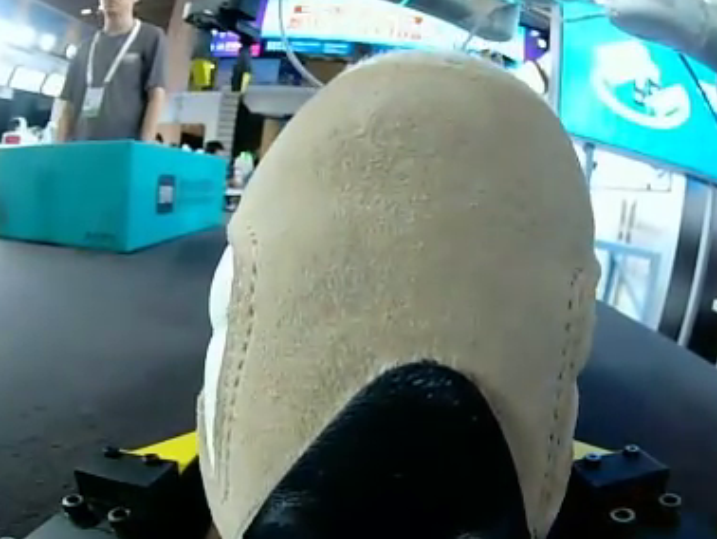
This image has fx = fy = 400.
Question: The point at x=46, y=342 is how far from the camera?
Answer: 7.5 inches, roughly.

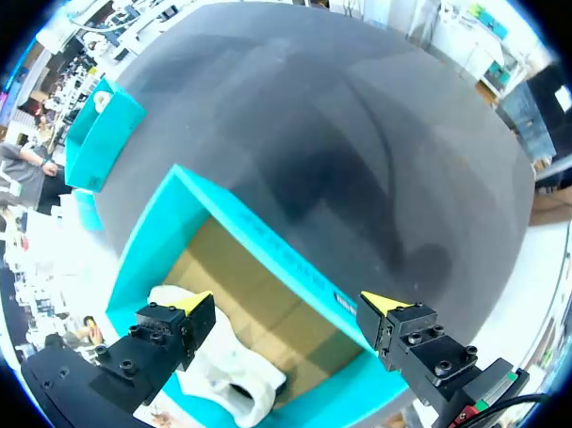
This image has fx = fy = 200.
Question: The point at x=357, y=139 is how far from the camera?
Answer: 12.2 inches, roughly.

